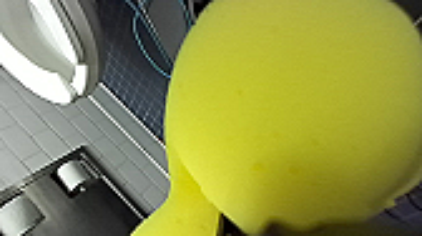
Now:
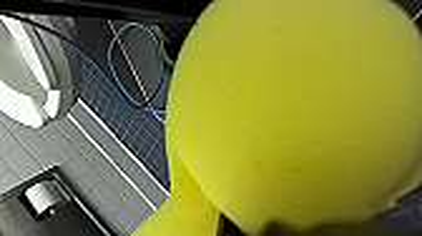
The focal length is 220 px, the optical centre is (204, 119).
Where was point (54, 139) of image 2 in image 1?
[78, 121]
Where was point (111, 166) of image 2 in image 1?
[134, 146]
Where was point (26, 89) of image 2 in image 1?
[52, 66]
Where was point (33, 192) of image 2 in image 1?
[64, 170]
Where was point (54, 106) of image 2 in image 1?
[81, 82]
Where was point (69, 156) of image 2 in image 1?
[93, 137]
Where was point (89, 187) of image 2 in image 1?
[114, 166]
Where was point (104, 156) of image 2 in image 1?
[126, 137]
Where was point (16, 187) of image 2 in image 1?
[46, 166]
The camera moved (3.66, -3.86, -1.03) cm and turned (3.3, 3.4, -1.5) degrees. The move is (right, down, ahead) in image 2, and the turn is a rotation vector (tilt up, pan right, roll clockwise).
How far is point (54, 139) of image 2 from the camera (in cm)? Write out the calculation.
Same point in image 1: (78, 121)
Lens distortion: small
Corrected for the turn = (78, 121) rotated by (-3.3, -3.4, 1.5) degrees = (60, 130)
Disparity in y = 130 - 139 = -9 px, too small to triangulate
Depth by eye: about 95.5 cm
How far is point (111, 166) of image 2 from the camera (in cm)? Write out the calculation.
Same point in image 1: (134, 146)
Lens distortion: small
Corrected for the turn = (134, 146) rotated by (-3.3, -3.4, 1.5) degrees = (118, 158)
Disparity in y = 158 - 166 = -8 px, too small to triangulate
Depth by eye: about 98.6 cm
